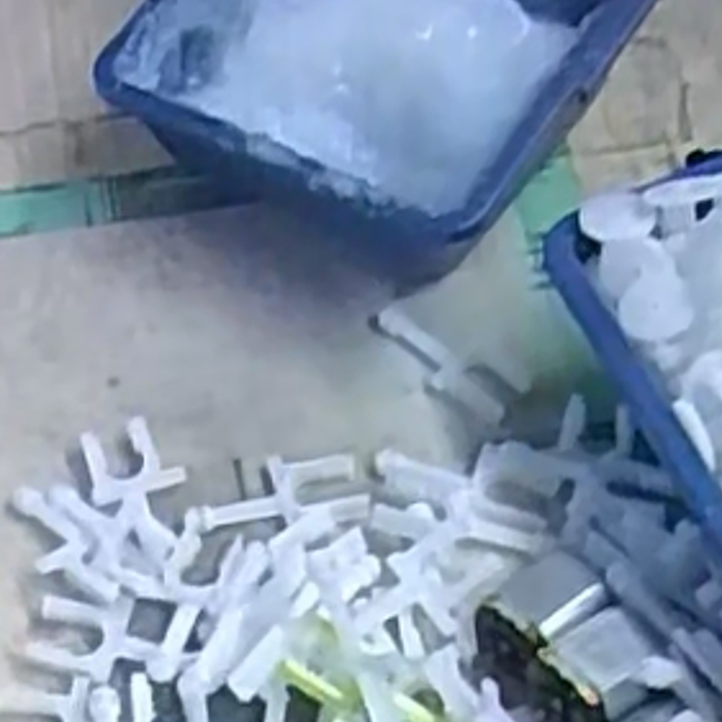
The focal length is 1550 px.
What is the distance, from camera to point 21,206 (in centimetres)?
42.2

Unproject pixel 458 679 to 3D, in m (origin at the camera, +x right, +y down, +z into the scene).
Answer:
(0.020, 0.066, 0.321)

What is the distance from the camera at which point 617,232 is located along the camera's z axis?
0.344 m

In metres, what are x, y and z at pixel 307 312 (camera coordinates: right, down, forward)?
(-0.014, -0.012, 0.398)

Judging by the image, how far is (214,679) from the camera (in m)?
0.315

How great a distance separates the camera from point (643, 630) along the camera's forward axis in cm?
31.6

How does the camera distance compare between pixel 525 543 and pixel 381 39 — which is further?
pixel 381 39

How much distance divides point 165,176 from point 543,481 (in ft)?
0.466

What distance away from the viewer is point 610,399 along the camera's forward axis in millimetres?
373

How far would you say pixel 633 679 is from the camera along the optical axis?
0.305 metres

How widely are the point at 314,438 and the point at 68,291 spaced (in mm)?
81

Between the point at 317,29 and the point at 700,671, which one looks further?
the point at 317,29

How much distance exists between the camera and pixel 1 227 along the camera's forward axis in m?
0.420

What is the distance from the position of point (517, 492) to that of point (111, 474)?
0.307 feet

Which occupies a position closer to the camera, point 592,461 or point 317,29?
point 592,461

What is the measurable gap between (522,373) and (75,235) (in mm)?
123

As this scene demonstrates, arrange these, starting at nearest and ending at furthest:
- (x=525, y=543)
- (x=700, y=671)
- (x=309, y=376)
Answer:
(x=700, y=671) < (x=525, y=543) < (x=309, y=376)

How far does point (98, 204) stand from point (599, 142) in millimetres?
140

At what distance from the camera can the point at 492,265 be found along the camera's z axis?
16.33 inches

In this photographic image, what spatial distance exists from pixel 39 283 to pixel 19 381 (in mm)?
33

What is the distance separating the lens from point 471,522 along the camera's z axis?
347 millimetres

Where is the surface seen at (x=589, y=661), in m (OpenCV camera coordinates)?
(0.045, 0.060, 0.310)

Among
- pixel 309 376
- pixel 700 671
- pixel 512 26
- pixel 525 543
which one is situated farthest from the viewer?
pixel 512 26
